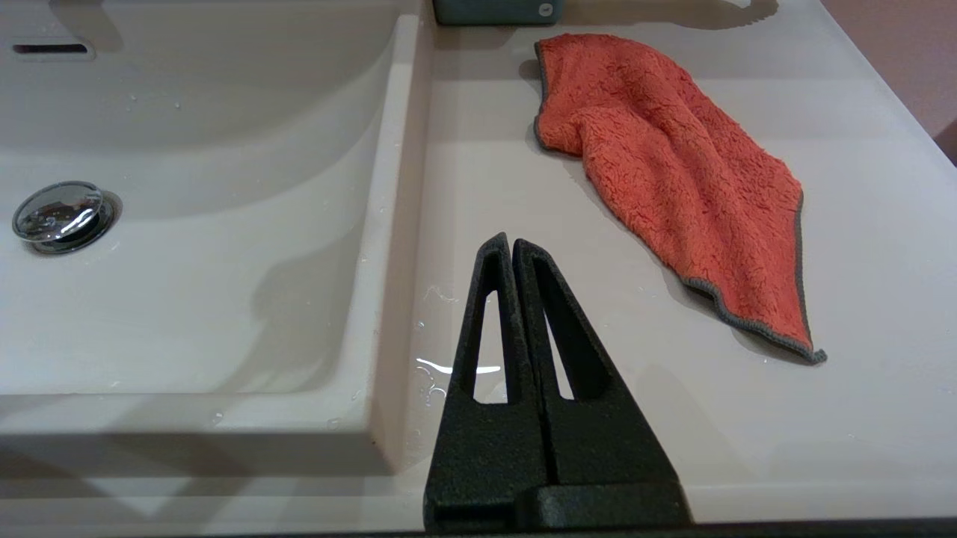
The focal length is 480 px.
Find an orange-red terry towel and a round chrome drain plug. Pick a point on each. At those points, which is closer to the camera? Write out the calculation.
Orange-red terry towel: pixel (692, 185), depth ≈ 30.0 cm
Round chrome drain plug: pixel (64, 215), depth ≈ 37.0 cm
Comparison: 30.0 < 37.0
Closer to the camera: orange-red terry towel
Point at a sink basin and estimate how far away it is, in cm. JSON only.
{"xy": [200, 338], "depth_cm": 30.9}
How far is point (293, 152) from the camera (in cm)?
38.8
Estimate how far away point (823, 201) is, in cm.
30.3
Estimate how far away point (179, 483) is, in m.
0.228
